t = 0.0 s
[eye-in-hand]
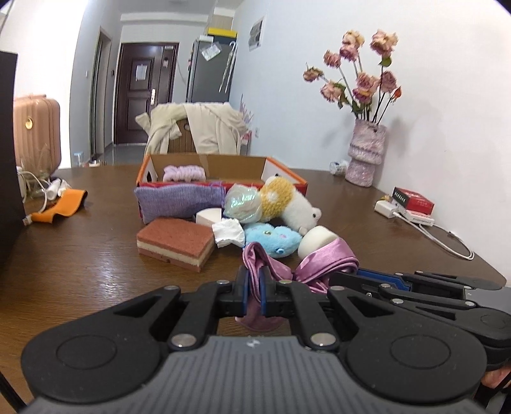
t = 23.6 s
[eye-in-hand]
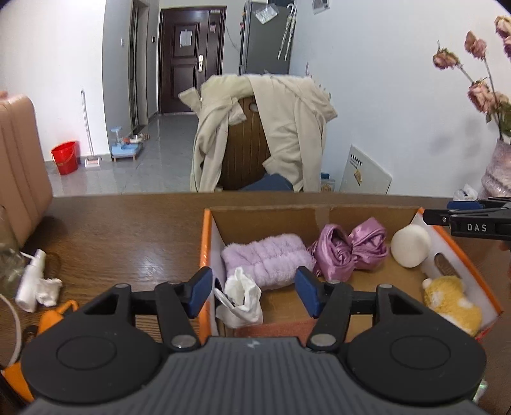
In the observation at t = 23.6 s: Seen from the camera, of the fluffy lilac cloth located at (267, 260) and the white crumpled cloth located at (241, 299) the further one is the fluffy lilac cloth.
